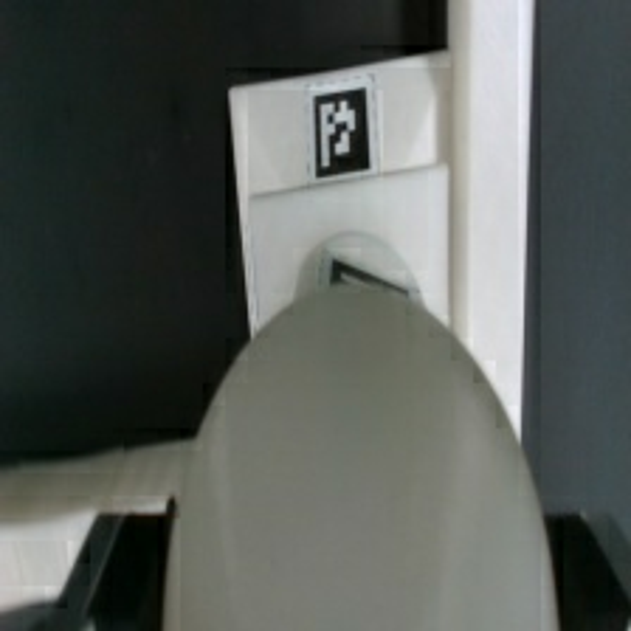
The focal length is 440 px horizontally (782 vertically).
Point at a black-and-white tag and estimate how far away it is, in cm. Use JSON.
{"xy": [342, 116], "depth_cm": 16.6}
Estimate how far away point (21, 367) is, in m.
0.202
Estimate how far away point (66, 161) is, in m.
0.186
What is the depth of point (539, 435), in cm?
20.6
